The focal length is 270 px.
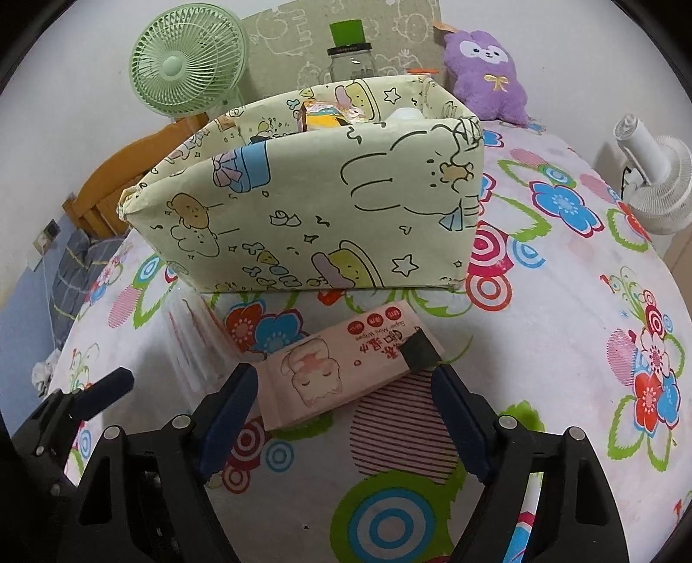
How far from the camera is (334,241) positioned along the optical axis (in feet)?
0.407

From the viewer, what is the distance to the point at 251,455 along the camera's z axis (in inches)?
4.39

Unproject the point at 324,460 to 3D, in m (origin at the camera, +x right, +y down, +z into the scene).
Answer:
(-0.009, 0.075, 0.105)

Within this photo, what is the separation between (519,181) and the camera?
201 mm

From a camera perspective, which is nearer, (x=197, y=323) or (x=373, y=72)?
(x=197, y=323)

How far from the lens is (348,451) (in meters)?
0.107

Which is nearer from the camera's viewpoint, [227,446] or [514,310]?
[227,446]

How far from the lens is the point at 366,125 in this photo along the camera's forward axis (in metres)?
0.079

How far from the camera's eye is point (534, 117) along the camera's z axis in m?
0.381

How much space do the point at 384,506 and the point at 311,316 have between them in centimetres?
11.0

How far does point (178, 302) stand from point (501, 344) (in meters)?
0.232

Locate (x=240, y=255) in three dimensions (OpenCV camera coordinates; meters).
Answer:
(-0.057, -0.023, 0.137)

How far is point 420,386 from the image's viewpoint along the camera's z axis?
0.118 m

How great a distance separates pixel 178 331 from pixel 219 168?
0.133m

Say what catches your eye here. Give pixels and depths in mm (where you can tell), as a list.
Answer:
- clear packet (190, 342)
- pink wipes pack (346, 368): 121 mm
- cartoon-print storage box (312, 217): 112 mm
- flowered counter (562, 347): 108 mm

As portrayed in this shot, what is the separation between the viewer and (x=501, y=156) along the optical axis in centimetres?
23.5

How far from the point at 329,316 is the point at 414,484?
10.1 cm

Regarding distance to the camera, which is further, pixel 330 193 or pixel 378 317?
pixel 378 317
